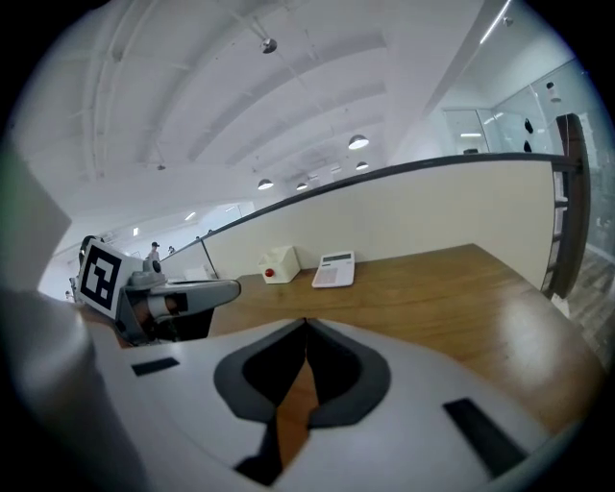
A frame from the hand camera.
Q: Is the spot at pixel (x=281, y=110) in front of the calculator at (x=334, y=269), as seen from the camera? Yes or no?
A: no
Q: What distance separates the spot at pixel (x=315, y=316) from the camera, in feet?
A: 1 ft
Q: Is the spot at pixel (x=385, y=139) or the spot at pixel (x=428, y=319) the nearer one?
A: the spot at pixel (x=428, y=319)
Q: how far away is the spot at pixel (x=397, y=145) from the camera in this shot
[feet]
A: 11 ft
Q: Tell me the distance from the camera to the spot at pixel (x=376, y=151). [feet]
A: 13 ft
